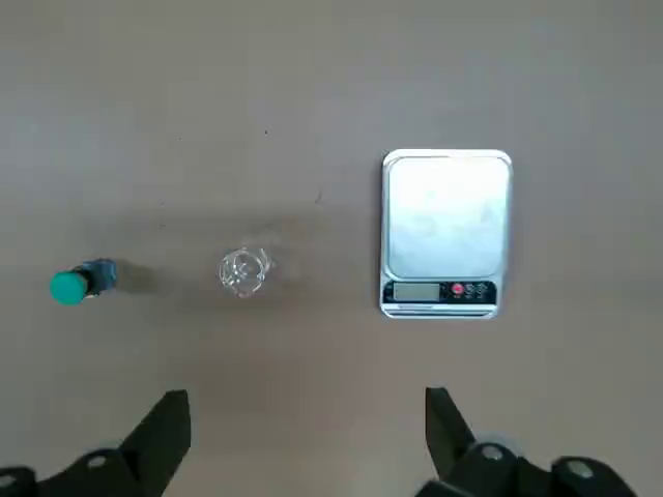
Question: What's the 3D distance the spot at pixel 185,233 to the spot at pixel 293,37? Measure in millimeters. Leave out the unit.
Answer: 264

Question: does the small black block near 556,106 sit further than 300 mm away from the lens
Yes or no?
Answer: No small black block in this image.

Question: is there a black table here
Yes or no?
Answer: No.

Question: Locate a button and estimate the distance from the camera (millimeters).
Answer: 76,283, 431 mm

